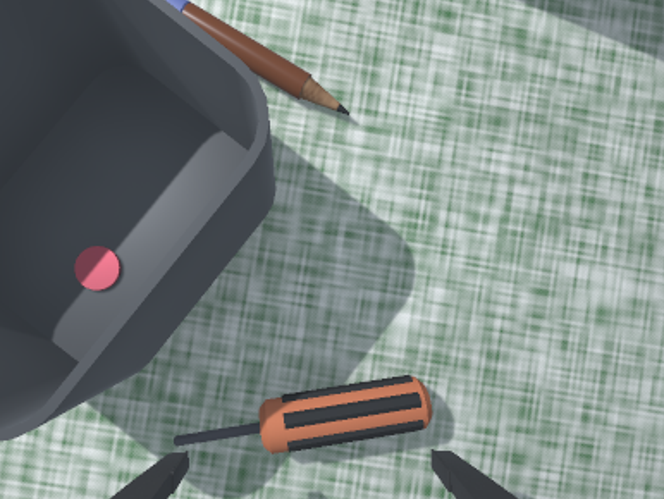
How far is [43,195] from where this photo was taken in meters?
0.17

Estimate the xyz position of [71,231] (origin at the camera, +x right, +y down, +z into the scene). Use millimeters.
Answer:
(-115, -8, 170)

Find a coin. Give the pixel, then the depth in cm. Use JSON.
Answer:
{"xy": [97, 267], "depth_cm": 16.8}

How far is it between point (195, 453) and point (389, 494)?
0.293 ft

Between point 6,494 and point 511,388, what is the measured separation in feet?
0.75

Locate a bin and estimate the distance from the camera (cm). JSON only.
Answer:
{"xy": [40, 174], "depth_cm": 17.1}

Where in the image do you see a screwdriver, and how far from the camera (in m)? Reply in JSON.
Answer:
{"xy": [332, 415], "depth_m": 0.156}

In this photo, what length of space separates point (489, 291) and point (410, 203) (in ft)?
0.18

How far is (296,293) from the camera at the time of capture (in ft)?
0.60

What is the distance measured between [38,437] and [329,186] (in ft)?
0.56

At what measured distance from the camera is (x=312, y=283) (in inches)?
7.21

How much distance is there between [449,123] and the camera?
7.82 inches

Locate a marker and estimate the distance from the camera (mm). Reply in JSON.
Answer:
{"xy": [258, 57], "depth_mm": 180}

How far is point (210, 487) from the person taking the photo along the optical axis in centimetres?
16.8

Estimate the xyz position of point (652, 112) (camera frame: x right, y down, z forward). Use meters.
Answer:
(0.152, -0.064, 0.211)

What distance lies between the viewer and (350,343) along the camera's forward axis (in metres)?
0.18

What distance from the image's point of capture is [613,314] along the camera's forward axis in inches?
7.80

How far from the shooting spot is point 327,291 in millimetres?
184
